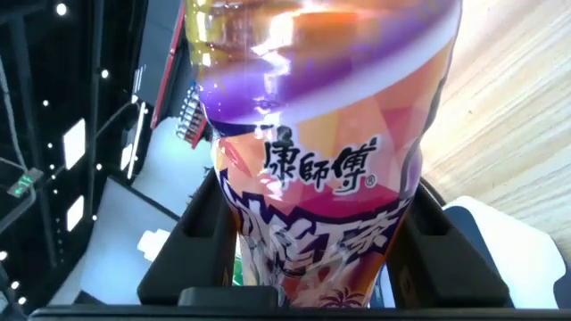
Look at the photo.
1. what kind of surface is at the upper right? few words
light wood-grain surface
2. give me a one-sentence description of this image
A close-up wrist view of a colorful drink container with Chinese lettering between dark gripper fingers, with a light wood surface and a dark, cluttered area behind it.
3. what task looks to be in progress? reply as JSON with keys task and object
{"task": "grasping or holding", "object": "colorful drink container"}
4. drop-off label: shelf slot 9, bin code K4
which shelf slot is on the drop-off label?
shelf slot 9
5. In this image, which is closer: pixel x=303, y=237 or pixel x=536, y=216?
Pixel x=303, y=237 is closest.
